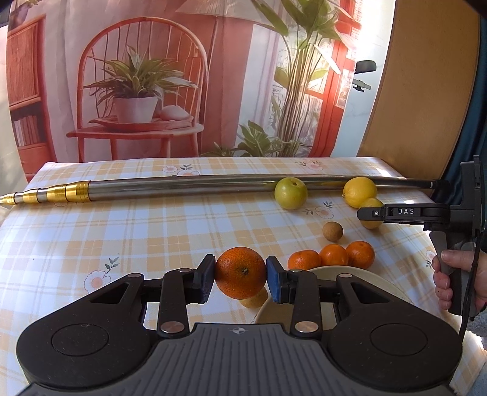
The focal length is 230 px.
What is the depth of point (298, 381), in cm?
3.9
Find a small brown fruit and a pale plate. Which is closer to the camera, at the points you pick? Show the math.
Small brown fruit: pixel (333, 231), depth: about 27.8 cm
Pale plate: pixel (376, 277), depth: about 20.9 cm
Compare the depths: 20.9 < 27.8
Answer: pale plate
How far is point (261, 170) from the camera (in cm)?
42.2
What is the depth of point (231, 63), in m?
0.576
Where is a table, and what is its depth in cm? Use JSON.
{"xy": [91, 237], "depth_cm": 23.5}
